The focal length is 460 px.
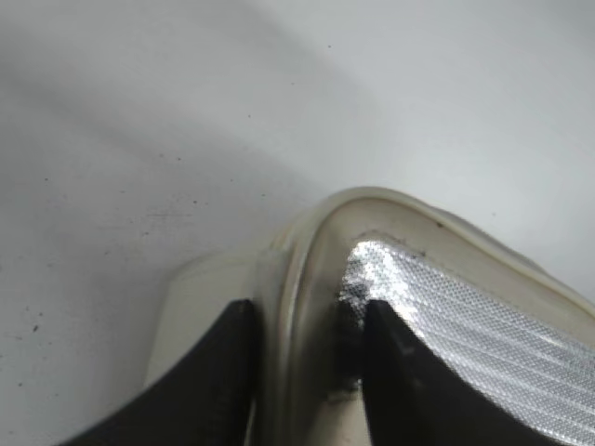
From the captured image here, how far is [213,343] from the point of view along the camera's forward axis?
9.3 cm

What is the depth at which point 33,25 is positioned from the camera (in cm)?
23.4

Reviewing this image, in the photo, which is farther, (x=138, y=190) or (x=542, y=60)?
(x=542, y=60)

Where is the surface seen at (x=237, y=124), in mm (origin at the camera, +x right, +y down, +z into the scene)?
(-35, -48, 266)

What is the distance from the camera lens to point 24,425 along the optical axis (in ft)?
0.680

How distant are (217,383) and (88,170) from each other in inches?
7.29

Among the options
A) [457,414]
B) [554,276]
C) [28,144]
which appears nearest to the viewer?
[457,414]

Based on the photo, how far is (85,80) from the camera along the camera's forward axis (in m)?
0.239

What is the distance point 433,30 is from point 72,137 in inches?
9.88

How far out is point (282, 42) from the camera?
0.934ft

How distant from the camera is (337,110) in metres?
0.292

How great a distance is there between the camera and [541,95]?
0.362m

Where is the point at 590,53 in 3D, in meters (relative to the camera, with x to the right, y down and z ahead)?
(0.250, -0.131, 0.392)

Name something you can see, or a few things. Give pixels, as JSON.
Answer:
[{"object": "bag", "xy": [390, 209]}]

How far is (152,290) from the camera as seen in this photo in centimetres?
23.6

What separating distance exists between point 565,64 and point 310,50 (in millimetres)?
229

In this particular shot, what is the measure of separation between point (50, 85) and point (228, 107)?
9.0 cm

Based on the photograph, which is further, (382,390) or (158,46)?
(158,46)
